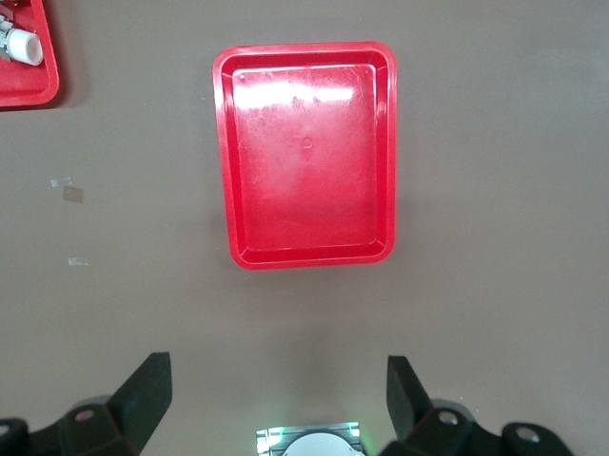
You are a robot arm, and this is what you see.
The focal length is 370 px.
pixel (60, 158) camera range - 0.564 meters.
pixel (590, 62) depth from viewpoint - 0.565 meters.
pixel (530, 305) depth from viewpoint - 0.660 meters.
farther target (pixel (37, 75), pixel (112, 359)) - Pixel (112, 359).
